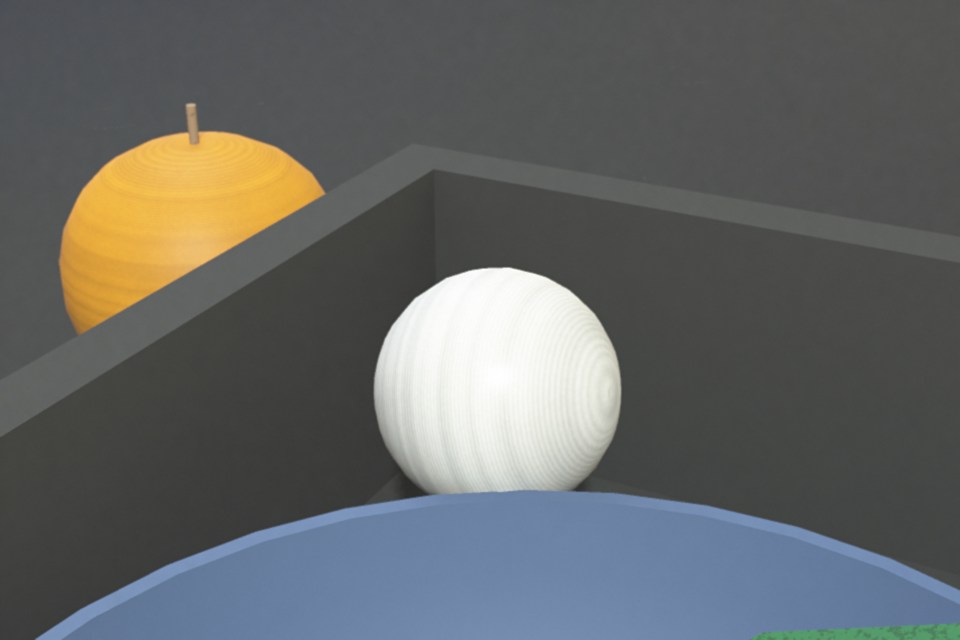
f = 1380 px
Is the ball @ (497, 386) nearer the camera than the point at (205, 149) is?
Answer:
yes
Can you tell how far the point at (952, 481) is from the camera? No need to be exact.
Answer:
approx. 12in
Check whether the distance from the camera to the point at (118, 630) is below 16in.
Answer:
yes
